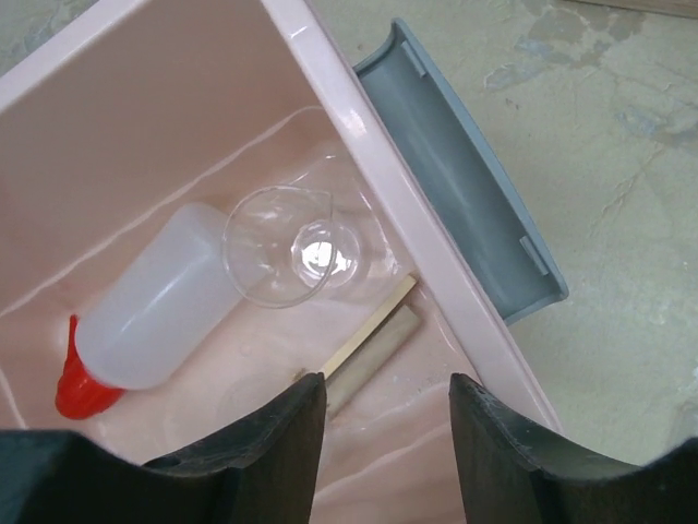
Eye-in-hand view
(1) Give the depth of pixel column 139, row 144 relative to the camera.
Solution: 22.6 centimeters from the camera.
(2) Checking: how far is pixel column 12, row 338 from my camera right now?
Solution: Looks like 29.2 centimeters.
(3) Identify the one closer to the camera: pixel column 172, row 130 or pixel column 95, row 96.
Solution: Pixel column 95, row 96 is closest.
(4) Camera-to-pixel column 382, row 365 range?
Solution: The depth is 28.0 centimeters.
